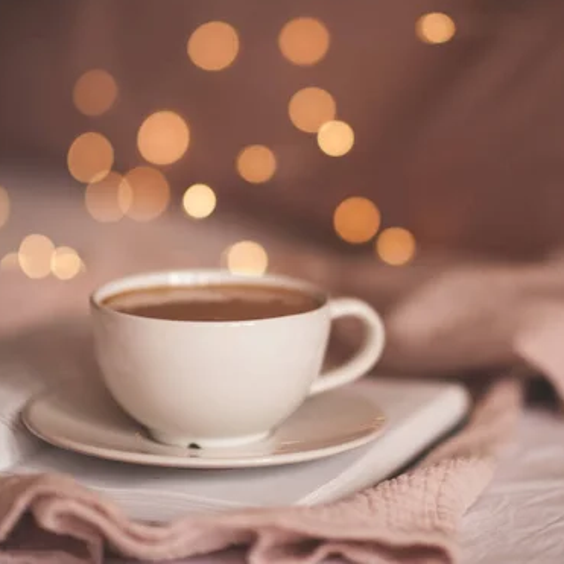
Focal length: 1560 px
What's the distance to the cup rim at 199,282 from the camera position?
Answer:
69.4 centimeters
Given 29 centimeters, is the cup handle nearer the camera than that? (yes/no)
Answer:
no
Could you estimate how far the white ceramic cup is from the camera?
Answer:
60.9 centimeters
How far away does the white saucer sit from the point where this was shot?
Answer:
62.4 centimeters
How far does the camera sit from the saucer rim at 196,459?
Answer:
60.2 centimeters
